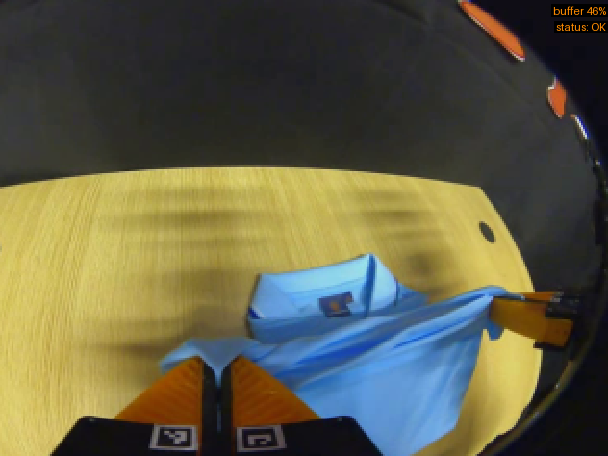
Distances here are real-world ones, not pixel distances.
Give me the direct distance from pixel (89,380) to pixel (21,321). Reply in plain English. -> It's about 0.122 metres.
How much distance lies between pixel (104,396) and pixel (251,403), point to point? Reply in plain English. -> ~0.193 metres
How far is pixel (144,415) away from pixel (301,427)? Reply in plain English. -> 0.059 metres
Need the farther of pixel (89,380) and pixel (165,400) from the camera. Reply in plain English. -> That would be pixel (89,380).
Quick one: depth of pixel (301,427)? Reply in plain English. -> Roughly 0.063 metres from the viewpoint.
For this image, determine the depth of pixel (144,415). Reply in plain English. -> About 0.060 metres.
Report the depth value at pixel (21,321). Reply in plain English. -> Roughly 0.142 metres from the viewpoint.
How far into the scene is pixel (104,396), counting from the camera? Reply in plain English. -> It's 0.142 metres away.
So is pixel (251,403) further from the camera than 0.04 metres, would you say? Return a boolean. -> true
